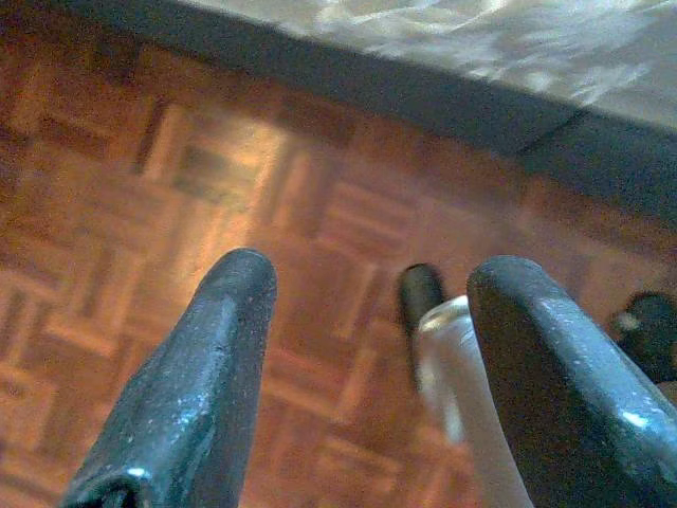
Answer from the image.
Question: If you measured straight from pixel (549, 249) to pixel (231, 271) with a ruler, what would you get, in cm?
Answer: I get 66 centimetres.

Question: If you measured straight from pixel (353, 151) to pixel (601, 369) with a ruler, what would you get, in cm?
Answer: I get 63 centimetres.

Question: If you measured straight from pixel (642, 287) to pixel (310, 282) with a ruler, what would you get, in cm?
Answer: I get 51 centimetres.

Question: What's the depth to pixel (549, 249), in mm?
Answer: Close to 649 millimetres.

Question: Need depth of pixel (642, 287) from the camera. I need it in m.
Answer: Roughly 0.64 metres.

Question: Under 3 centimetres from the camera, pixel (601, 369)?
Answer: no

